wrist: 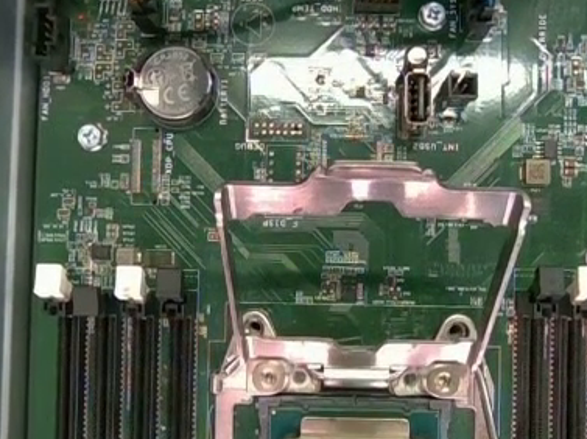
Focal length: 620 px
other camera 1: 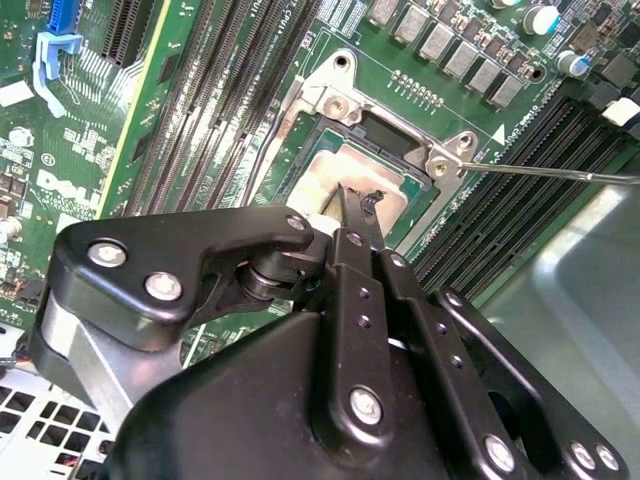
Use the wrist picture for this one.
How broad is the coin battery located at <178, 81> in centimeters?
approx. 2.2 centimetres
